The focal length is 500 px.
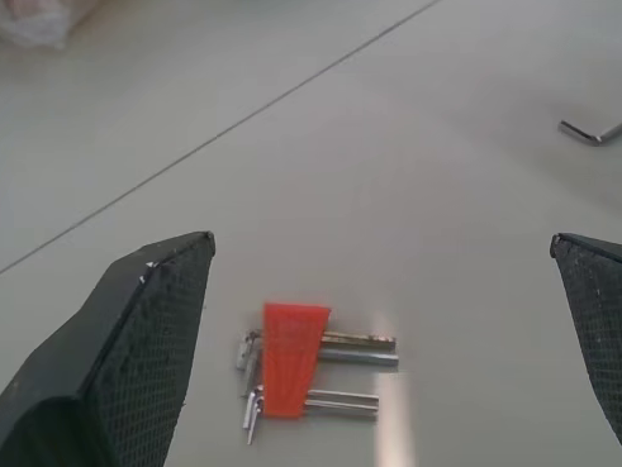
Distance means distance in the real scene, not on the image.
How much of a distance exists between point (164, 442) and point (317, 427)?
128 millimetres

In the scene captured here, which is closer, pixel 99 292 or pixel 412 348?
pixel 99 292

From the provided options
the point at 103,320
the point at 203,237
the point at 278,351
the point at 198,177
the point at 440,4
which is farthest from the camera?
the point at 440,4

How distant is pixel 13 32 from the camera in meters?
0.37

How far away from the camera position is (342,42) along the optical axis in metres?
0.38

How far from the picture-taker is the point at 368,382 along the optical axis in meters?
0.20

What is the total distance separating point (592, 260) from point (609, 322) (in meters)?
0.01

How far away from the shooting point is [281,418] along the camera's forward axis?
0.20 metres

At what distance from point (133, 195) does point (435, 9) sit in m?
0.30

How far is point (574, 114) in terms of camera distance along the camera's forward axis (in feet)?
1.03

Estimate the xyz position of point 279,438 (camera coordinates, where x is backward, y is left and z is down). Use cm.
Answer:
(-19.1, 1.2, 7.7)

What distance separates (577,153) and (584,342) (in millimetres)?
238

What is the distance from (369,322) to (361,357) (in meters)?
0.02

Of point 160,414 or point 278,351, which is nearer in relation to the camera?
point 160,414

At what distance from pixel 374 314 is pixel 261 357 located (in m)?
0.05

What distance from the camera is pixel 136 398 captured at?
6.8cm

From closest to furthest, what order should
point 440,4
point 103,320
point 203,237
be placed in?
point 103,320, point 203,237, point 440,4

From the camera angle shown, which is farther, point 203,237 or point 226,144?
point 226,144

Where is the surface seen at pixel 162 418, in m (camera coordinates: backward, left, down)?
(-0.076, 0.022, 0.027)

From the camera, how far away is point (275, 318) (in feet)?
0.72

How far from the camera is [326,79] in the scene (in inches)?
13.67

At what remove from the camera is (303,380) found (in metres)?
0.20

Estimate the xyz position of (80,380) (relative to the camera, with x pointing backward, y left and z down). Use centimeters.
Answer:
(-5.9, 2.6, 1.7)
